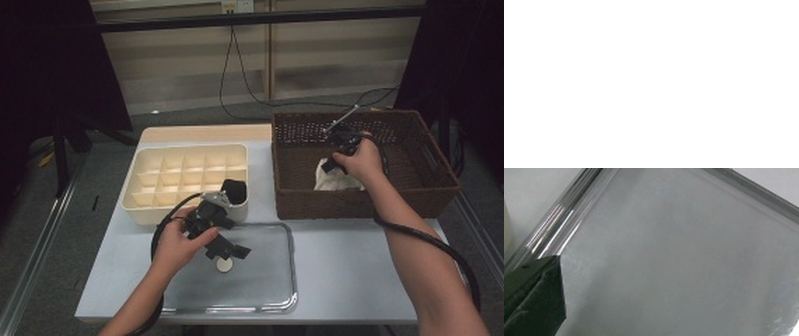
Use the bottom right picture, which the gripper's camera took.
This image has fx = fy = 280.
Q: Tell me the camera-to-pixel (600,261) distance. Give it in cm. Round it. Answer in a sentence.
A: The z-distance from the camera to pixel (600,261) is 15 cm.
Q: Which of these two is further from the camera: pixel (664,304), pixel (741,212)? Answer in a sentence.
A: Between pixel (664,304) and pixel (741,212), the object deeper in the scene is pixel (741,212).
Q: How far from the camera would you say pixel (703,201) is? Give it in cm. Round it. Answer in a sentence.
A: Pixel (703,201) appears at a camera distance of 18 cm.
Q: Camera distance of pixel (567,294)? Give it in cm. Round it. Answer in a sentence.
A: The range from the camera to pixel (567,294) is 14 cm.
